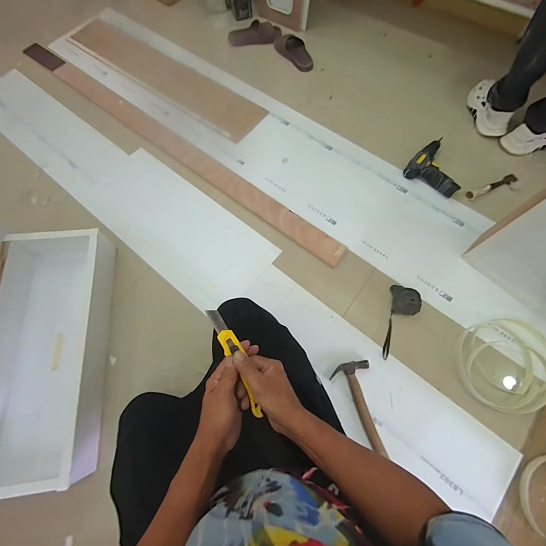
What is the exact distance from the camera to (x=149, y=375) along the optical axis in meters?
0.81

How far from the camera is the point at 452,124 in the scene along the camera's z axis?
3.408 ft

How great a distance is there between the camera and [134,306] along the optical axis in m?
0.87

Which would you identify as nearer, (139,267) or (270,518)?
(270,518)

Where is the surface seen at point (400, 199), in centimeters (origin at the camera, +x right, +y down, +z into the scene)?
(44.8, -25.9, 96.1)

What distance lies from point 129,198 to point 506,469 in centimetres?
140.1

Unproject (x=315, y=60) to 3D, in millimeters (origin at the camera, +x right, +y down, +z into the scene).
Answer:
(190, -950, 1226)

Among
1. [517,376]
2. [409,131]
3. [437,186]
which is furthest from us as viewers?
[409,131]

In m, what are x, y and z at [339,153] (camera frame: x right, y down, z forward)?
(0.251, -0.453, 1.042)

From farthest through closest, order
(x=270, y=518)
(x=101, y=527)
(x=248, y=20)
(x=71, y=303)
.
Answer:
(x=248, y=20)
(x=71, y=303)
(x=101, y=527)
(x=270, y=518)

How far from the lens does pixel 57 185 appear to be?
1.07 metres

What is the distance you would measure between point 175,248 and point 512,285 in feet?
3.41

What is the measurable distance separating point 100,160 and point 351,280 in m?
1.07

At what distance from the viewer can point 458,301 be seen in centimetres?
81.9

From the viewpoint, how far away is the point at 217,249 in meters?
0.91

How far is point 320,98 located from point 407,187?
1.777 feet

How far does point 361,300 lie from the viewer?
843mm

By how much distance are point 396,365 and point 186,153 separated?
1.05 metres

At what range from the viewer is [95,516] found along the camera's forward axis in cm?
66.7

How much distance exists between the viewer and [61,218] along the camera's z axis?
1.06 metres

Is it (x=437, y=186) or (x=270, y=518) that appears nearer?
(x=270, y=518)

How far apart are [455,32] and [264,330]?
5.555 ft

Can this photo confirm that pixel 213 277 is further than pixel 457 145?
No
